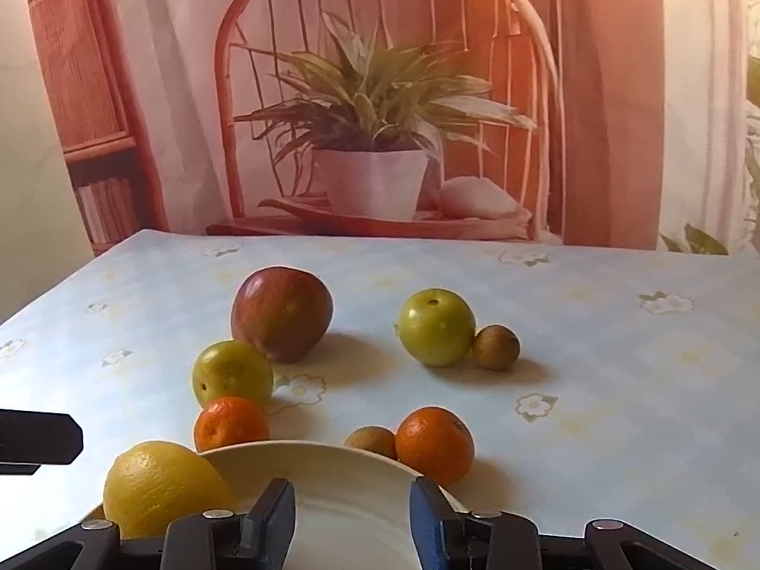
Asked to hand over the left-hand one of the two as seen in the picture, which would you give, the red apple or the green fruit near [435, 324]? the red apple
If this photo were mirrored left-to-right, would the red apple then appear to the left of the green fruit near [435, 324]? no
